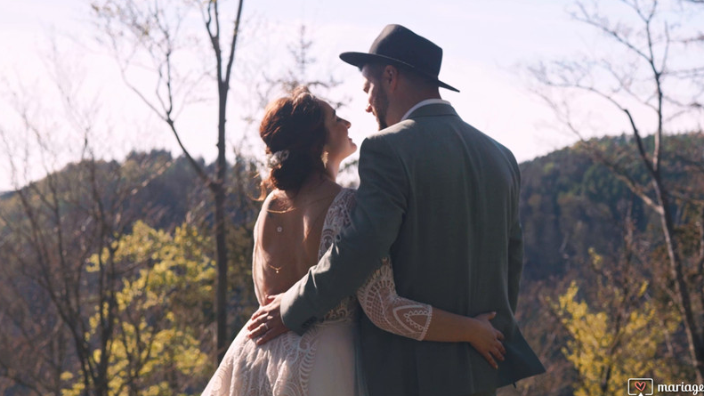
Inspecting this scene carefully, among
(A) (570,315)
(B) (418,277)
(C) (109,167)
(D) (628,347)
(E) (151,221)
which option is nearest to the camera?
(B) (418,277)

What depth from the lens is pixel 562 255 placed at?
38119 mm

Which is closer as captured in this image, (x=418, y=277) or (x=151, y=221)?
(x=418, y=277)

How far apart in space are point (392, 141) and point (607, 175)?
43.9 meters

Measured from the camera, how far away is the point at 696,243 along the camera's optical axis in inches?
565

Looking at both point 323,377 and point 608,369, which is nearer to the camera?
point 323,377

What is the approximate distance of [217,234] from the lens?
9445 mm

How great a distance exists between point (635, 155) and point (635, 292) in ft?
15.1

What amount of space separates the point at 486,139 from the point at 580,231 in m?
38.7

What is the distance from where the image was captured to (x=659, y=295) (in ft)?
49.7

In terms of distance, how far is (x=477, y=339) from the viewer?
2.16 meters

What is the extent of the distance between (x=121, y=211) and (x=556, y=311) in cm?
1419

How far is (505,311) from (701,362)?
12179 millimetres

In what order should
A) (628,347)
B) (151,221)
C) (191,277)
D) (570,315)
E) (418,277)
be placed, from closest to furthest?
(418,277), (151,221), (191,277), (628,347), (570,315)

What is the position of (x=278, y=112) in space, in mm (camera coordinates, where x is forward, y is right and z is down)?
(2331, -224, -259)

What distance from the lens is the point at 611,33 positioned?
12474mm

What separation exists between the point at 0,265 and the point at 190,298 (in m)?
3.28

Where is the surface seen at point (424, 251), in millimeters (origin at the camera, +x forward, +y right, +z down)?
(2130, 200, 148)

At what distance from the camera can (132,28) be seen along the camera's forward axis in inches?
356

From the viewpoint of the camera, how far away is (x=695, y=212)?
1486cm

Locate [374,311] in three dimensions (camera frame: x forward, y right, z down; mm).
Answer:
(2117, 61, 311)

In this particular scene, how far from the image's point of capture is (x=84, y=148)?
9041mm

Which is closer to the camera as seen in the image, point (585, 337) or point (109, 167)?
point (109, 167)
